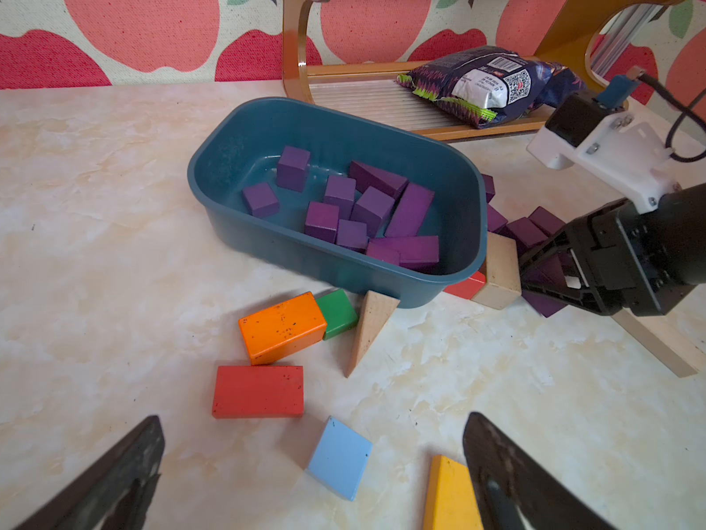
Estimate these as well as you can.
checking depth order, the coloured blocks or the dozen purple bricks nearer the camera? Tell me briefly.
Going with the coloured blocks.
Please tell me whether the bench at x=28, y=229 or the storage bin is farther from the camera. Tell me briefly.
Farther: the bench
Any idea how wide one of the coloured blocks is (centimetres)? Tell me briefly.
Maybe 3.5 cm.
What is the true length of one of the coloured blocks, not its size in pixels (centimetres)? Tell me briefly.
Roughly 5.8 cm at its longest.
